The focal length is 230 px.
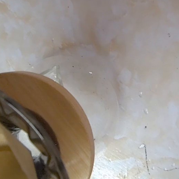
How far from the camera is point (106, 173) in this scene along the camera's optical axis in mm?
277

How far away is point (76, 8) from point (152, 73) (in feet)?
0.352

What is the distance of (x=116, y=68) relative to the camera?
259 millimetres

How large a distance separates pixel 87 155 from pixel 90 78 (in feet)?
0.414

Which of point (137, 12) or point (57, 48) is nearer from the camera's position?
point (137, 12)

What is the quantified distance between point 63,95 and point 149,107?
13.7 cm

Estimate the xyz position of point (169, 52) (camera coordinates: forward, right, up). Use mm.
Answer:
(244, 88, 38)

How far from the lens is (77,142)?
0.151 m

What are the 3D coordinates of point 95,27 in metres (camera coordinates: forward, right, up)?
(0.257, 0.008, 0.065)

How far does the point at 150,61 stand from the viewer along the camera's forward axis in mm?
250

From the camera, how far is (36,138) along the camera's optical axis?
9.2 cm

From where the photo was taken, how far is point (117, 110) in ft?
0.867

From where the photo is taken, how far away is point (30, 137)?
3.65 inches

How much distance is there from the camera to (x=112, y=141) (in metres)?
0.270

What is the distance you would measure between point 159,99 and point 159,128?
0.103 feet

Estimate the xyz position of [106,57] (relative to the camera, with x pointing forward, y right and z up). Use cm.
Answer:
(25.9, 2.0, 3.4)

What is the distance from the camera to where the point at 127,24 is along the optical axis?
0.250m

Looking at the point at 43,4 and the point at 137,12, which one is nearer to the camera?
the point at 137,12

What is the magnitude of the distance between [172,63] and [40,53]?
150 millimetres

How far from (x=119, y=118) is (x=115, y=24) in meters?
0.099
